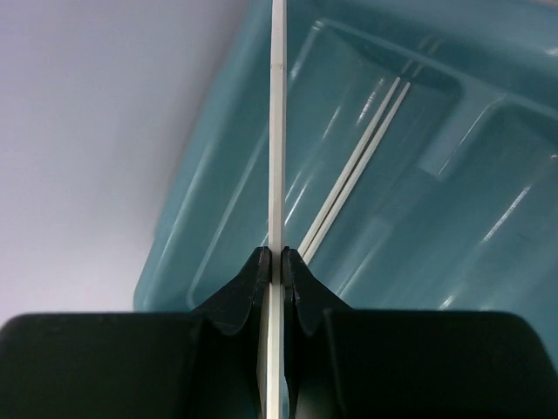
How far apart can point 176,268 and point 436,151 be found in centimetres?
20.3

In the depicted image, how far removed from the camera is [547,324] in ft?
0.594

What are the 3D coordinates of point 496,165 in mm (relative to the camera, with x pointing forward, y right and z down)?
(185, 120, -23)

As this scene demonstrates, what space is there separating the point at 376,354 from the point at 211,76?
0.264 metres

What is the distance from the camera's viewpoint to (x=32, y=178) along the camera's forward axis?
0.732 feet

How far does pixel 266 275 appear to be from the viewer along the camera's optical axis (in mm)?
116

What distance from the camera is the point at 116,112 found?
0.232m

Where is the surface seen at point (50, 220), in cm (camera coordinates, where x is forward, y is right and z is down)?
(25.1, -16.6, 0.9)

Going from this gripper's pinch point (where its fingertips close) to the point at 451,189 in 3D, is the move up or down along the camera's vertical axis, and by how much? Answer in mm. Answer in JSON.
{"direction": "up", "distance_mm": 31}

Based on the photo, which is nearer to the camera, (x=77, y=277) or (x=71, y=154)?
(x=71, y=154)

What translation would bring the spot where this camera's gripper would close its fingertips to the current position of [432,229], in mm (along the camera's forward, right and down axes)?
(51, 92, -9)

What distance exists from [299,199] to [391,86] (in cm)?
9.9

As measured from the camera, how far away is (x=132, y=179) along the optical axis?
10.88 inches

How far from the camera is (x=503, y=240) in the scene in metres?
0.193

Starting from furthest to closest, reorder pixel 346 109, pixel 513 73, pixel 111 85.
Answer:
1. pixel 346 109
2. pixel 111 85
3. pixel 513 73

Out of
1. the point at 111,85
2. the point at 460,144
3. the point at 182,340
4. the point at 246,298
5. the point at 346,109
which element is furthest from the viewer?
the point at 346,109

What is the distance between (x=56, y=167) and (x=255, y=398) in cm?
21.0

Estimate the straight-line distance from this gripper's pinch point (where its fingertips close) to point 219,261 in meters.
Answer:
0.152

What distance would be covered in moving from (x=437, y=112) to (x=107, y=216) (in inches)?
10.06

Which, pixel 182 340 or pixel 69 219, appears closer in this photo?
pixel 182 340

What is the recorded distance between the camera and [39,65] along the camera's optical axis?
18.8 centimetres

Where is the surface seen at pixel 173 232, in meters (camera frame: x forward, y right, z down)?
(0.251, -0.075, 0.018)

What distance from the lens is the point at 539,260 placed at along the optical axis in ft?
0.601

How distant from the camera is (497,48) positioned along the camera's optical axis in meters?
0.143

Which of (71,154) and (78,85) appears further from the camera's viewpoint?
(71,154)

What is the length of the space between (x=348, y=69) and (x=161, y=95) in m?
0.134

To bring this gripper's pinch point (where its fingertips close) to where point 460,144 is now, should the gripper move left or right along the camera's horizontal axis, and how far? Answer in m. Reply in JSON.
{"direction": "right", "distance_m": 0.093}
